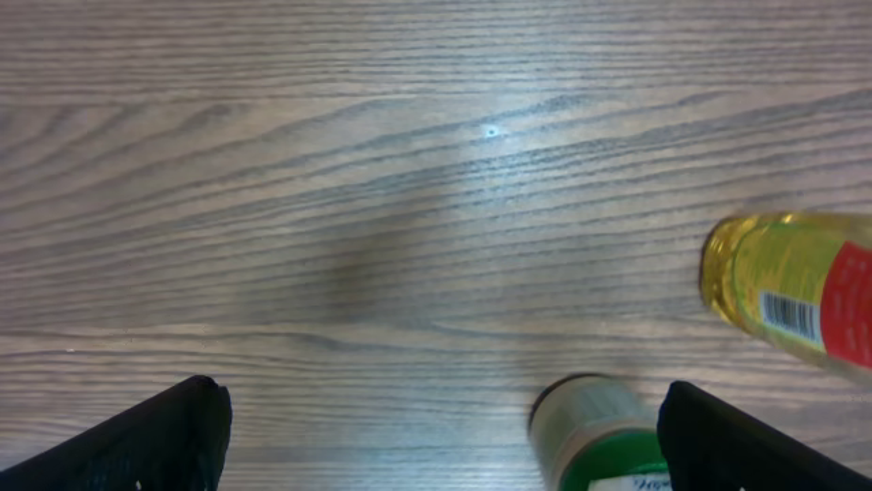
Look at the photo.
The gripper must shift which way to line up with the yellow bottle, left or right? Answer: right
How much more forward travel do the fingers need to be level with the yellow bottle in centimeters? Number only. Answer: 8.8
